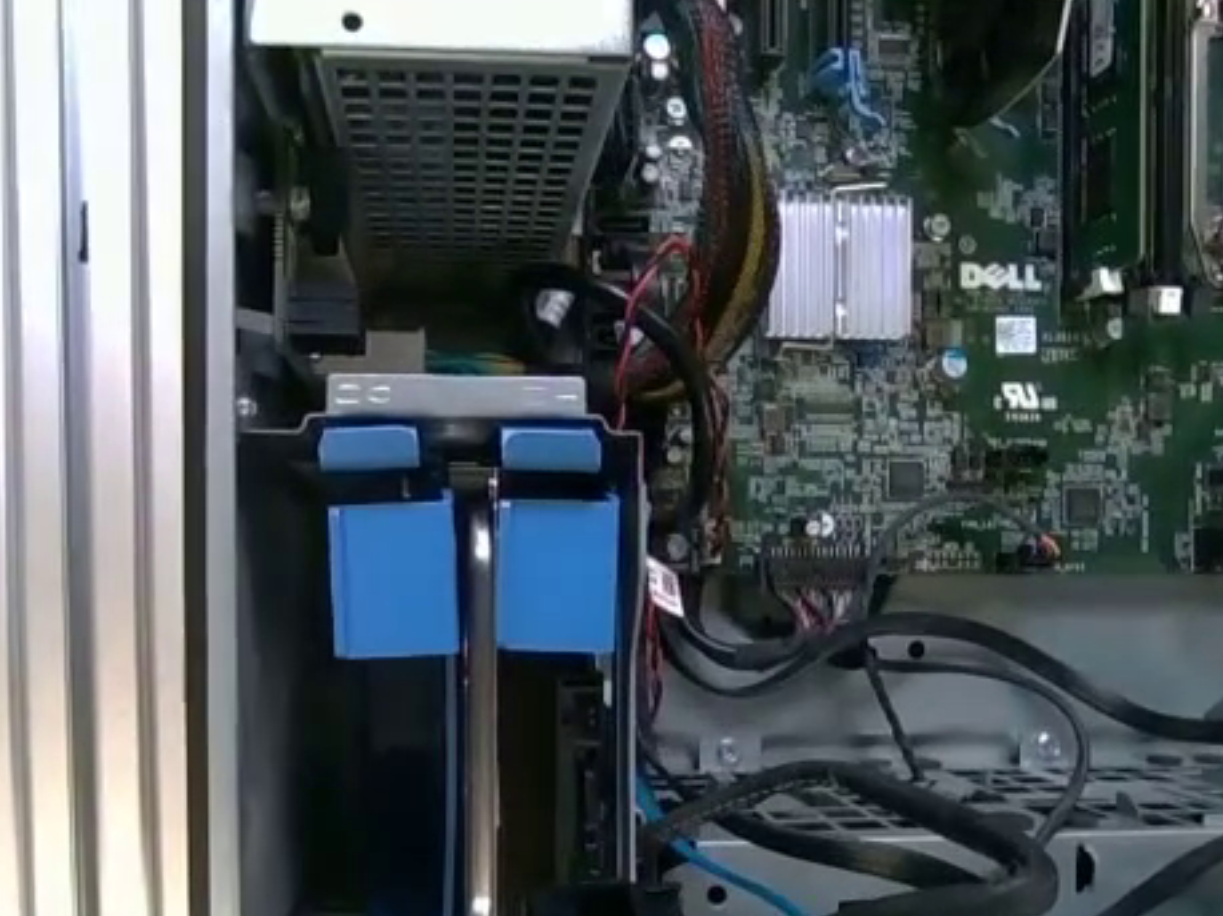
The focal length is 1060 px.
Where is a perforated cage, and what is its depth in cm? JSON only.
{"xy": [473, 153], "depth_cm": 21.1}
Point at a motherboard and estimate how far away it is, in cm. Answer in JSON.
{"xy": [1026, 335], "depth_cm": 32.8}
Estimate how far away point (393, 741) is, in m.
0.321
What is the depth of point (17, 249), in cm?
32.3
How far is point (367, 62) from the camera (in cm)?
17.2
